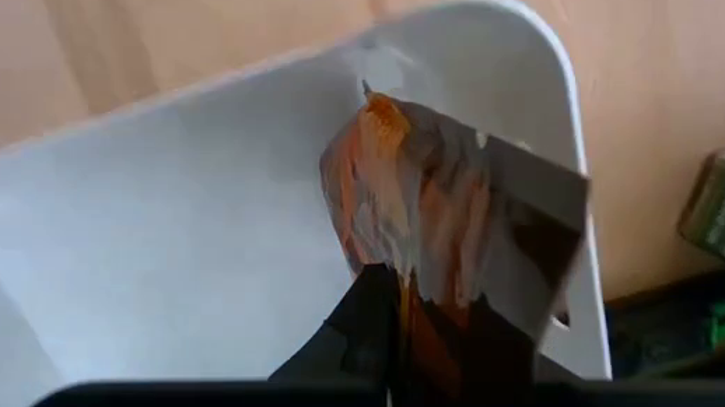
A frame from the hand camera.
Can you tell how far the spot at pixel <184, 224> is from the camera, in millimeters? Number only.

173

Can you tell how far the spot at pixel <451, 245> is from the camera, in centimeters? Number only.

8

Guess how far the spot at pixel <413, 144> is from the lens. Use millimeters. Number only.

103

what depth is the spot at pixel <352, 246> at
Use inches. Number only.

6

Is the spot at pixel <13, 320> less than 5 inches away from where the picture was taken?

no

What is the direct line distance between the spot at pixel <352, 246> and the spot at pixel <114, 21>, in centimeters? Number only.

11

